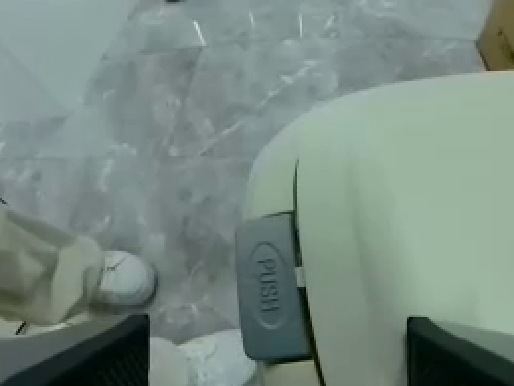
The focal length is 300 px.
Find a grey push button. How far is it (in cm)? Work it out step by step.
Position in the image: (267, 288)
Endpoints: (259, 216), (280, 363)
Apparent span = √((280 − 259)² + (363 − 216)²) = 148 px
Real span ≈ 6.3 cm
Distance from the camera = focal length × real span / apparent span = 300 × 6.3 / 148 = 12.8 cm
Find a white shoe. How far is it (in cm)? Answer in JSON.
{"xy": [121, 280], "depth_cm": 48.6}
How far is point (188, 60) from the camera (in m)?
0.832
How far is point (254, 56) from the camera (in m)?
0.794
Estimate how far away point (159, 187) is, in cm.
63.7
